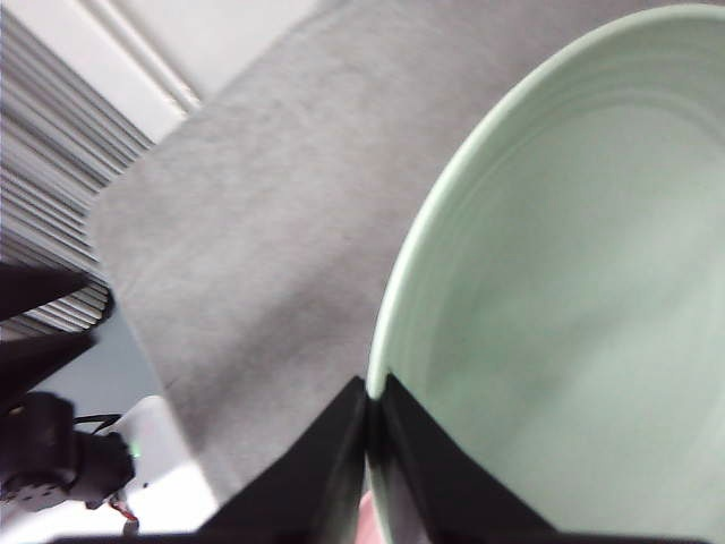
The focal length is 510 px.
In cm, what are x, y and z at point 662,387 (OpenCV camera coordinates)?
(10.1, 4.1, 17.9)

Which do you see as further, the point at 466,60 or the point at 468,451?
the point at 466,60

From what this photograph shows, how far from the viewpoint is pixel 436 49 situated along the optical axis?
60.8 cm

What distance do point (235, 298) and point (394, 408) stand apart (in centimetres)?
48.4

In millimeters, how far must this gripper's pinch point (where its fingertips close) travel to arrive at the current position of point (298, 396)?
379

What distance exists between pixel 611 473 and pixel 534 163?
0.117 meters

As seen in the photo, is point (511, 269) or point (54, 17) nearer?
point (511, 269)

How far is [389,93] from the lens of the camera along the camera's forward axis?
607mm

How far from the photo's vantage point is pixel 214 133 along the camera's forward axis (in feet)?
2.264

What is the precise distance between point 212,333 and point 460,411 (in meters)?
0.452

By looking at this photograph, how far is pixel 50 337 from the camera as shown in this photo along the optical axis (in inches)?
11.19

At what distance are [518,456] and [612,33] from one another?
122mm

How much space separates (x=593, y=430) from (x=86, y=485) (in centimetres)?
45.3

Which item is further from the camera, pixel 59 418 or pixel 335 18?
pixel 335 18

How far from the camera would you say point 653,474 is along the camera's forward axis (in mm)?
182

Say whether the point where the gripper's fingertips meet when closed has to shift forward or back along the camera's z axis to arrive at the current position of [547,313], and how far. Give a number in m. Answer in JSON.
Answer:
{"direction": "forward", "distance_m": 0.031}

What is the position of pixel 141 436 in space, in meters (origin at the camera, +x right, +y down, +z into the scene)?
(-0.235, 0.170, 0.523)

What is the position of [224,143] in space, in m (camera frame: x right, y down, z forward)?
(-0.193, -0.168, 0.674)

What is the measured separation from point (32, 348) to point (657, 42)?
1.007 feet

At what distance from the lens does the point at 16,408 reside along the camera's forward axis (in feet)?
1.357

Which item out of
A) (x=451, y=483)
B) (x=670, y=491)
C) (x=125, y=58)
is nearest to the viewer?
(x=451, y=483)

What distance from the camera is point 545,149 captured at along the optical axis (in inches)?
5.09

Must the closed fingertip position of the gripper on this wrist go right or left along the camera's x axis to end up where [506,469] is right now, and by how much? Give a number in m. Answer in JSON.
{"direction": "right", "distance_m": 0.041}

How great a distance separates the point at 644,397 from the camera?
17.8cm

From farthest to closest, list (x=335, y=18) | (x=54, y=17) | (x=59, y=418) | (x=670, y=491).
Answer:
1. (x=54, y=17)
2. (x=335, y=18)
3. (x=59, y=418)
4. (x=670, y=491)

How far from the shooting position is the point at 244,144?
26.01 inches

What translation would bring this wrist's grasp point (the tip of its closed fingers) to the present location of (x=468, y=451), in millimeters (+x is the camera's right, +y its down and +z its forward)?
(27, 23, 26)
